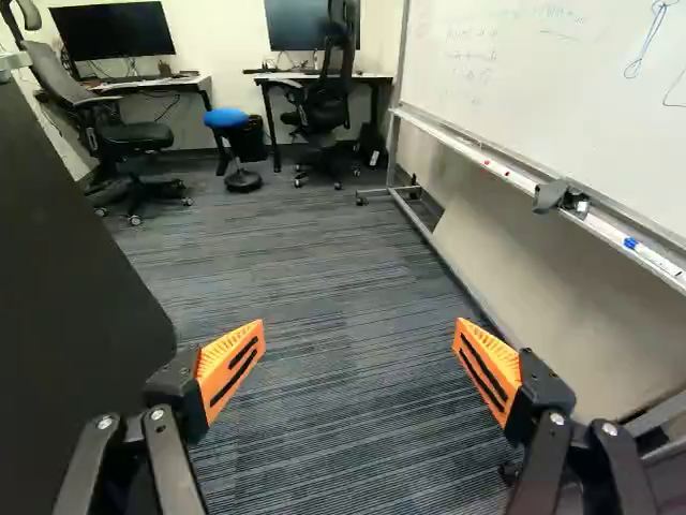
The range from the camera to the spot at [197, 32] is 2.231 m.
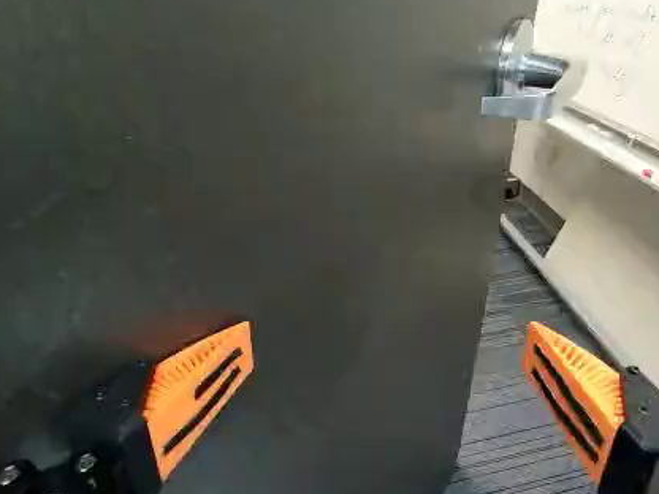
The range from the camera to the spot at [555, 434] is 0.995 m.
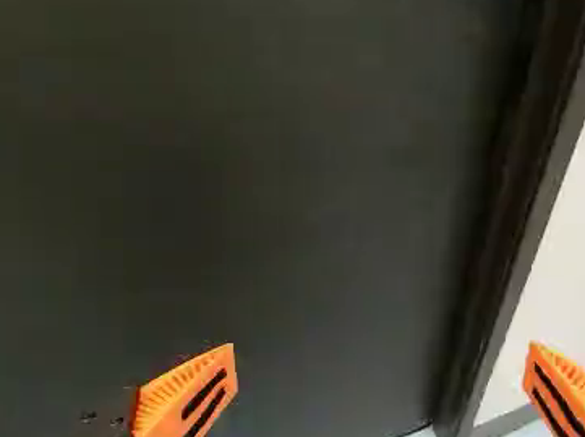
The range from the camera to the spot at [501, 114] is 0.478 m.
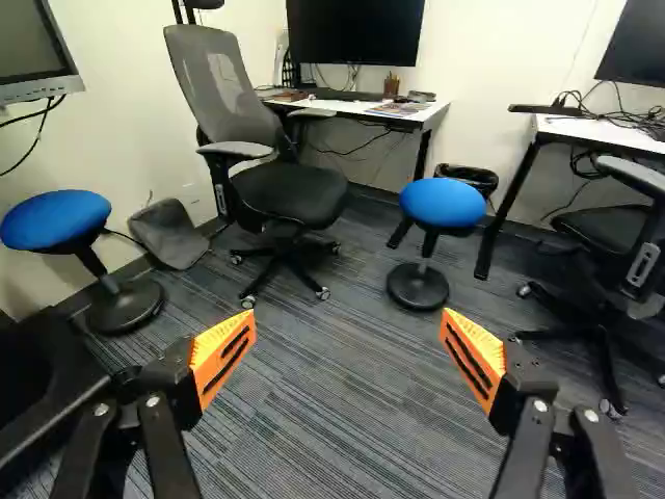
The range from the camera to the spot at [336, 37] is 1.439 m.
